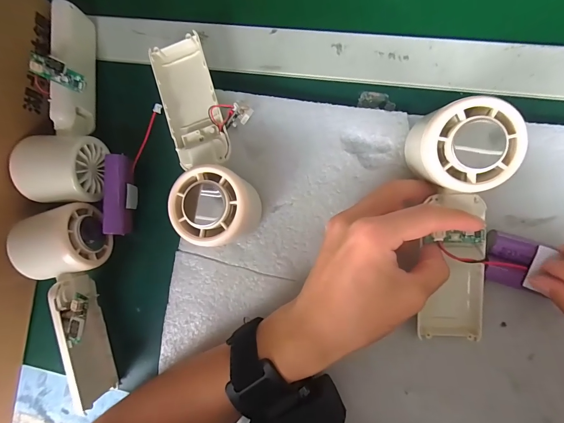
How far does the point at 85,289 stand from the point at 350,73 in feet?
0.95

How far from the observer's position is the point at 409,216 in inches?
7.38

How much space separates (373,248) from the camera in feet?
0.61

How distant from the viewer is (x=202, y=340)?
0.27m

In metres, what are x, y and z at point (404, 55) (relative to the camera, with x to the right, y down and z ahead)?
(0.099, -0.128, 0.262)

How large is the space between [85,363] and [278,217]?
0.659ft

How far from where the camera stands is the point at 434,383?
241 millimetres

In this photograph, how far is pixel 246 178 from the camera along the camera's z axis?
10.38 inches

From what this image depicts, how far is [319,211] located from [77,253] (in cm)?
19.5

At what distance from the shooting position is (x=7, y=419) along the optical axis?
28.3cm

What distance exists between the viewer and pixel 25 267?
247 mm

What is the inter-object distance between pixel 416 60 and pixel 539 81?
0.09 meters

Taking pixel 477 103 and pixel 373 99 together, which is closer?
pixel 477 103

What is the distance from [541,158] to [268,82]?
0.21 meters

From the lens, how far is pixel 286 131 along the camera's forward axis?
26.1 centimetres

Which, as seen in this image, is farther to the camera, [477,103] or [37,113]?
[37,113]

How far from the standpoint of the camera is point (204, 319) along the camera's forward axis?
26.4 centimetres

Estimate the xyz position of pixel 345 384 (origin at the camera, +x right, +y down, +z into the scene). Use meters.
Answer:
(0.050, 0.138, 0.255)

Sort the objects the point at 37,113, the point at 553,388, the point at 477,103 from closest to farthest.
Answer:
the point at 477,103 → the point at 553,388 → the point at 37,113

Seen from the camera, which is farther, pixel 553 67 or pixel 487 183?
pixel 553 67

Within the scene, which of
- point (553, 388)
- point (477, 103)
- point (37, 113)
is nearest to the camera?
point (477, 103)

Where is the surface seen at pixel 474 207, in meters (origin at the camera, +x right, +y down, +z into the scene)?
(0.129, -0.003, 0.216)

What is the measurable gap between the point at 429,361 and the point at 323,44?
267 mm
